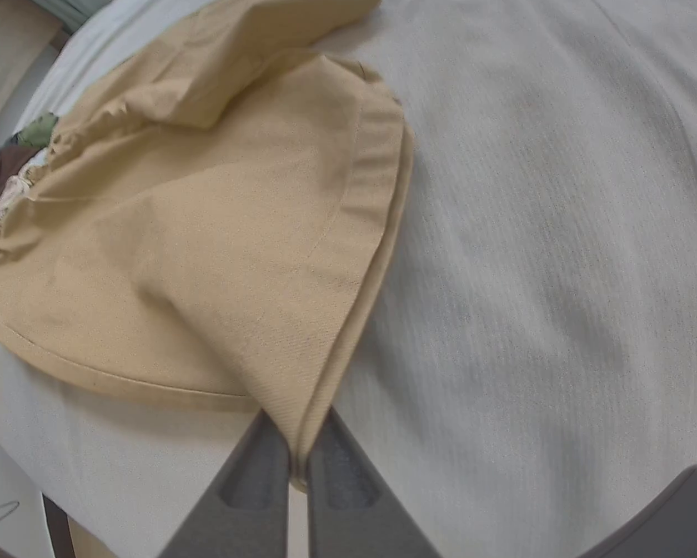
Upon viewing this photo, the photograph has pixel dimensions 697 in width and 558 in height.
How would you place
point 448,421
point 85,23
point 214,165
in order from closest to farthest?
point 448,421 < point 214,165 < point 85,23

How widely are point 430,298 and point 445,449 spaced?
0.213 ft

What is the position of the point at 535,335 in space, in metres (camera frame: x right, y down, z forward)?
(0.079, 0.025, 0.113)

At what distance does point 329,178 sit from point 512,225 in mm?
86

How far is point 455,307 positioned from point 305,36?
0.666 feet

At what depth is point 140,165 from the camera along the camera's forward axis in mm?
181

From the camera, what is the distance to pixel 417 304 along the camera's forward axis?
0.416 ft

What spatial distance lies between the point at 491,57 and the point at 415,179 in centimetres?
9.4

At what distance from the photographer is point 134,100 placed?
158mm

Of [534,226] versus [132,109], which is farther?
[132,109]

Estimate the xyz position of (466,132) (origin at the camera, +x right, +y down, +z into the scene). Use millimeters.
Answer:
(62, -72, 132)

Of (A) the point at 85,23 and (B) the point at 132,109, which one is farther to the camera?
(A) the point at 85,23

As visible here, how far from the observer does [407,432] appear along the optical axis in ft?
0.389

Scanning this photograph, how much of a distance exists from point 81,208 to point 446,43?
0.323 m

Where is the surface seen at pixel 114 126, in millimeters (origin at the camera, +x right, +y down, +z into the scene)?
(-199, -130, 174)

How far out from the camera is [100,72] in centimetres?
30.8

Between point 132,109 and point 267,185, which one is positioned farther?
point 132,109

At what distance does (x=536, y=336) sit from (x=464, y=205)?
6.4cm

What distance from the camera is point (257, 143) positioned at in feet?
0.495

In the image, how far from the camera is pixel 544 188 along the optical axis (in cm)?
11.7

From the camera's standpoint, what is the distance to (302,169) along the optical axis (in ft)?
0.449

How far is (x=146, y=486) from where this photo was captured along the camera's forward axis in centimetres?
13.5

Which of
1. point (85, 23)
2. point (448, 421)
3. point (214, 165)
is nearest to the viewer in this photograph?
point (448, 421)
